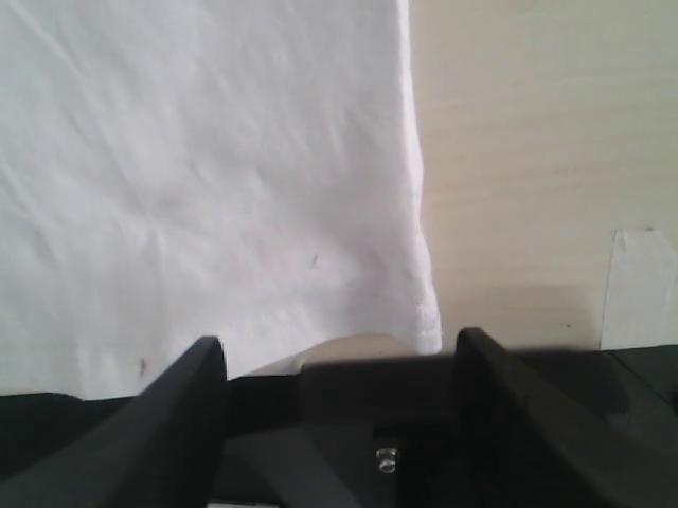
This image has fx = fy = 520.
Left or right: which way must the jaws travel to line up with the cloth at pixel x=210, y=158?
Left.
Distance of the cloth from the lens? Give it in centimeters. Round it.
Roughly 15 cm.
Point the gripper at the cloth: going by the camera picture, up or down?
Up.
